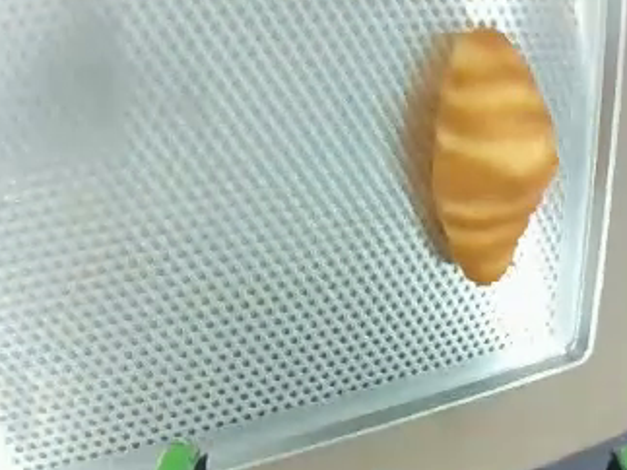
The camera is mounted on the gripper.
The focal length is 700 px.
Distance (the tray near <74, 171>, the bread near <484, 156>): 197 mm
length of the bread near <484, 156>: 135 mm
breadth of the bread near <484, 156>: 65 mm
